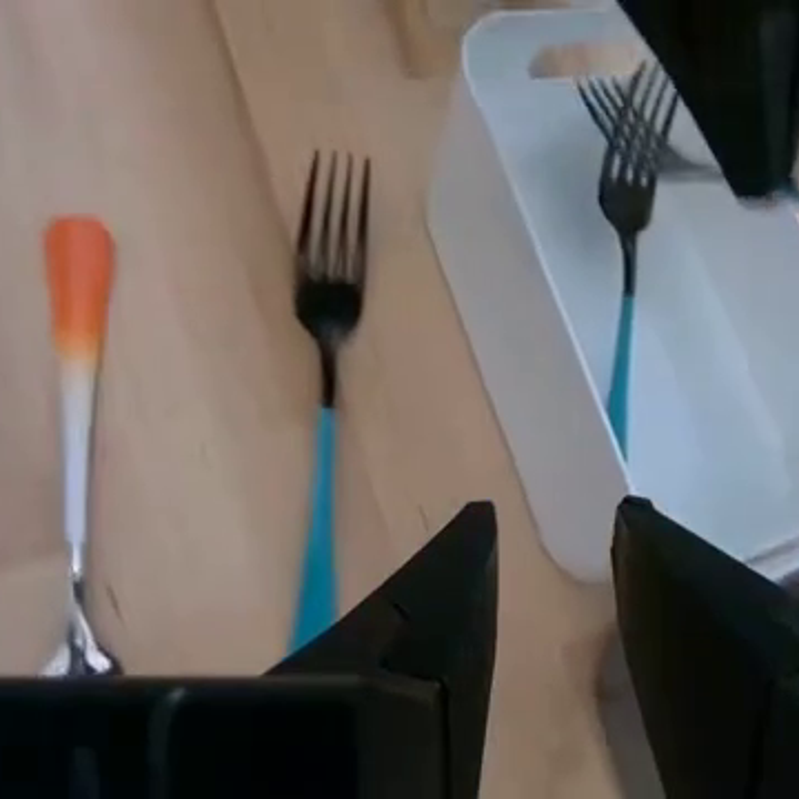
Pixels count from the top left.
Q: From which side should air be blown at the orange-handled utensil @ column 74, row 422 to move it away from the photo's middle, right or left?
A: right
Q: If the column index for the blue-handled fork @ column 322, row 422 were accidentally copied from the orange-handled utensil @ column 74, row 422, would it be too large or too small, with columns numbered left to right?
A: too small
